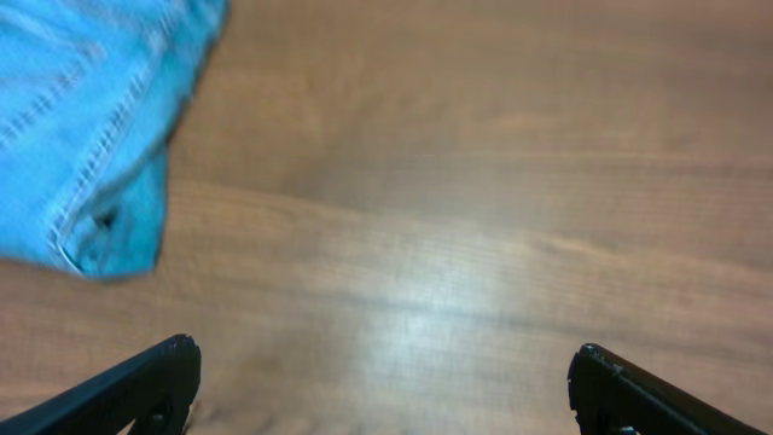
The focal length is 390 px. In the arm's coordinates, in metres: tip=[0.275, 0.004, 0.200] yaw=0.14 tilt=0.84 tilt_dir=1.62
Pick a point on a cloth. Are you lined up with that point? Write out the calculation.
Cloth: pixel (103, 56)
Where the gripper would land if lowered vertically: (356, 367)
Error right in the image ≈ -0.214 m
Error up in the image ≈ 0.230 m
Image right, in the arm's axes = (cos(yaw), sin(yaw)) = (cos(0.14), sin(0.14)) = (0.990, 0.140)
Image up, in the arm's axes = (-sin(yaw), cos(yaw)) = (-0.140, 0.990)
Move = error right · image right + error up · image up = -0.214 · (0.990, 0.140) + 0.230 · (-0.140, 0.990) = (-0.244, 0.198) m
Goal = tip + move = (0.275, 0.004) + (-0.244, 0.198) = (0.031, 0.202) m
Length of the move = √((-0.244)² + 0.198²) = 0.314 m
Lined up (within 0.02 m)? 0.314 ≥ 0.02, so no
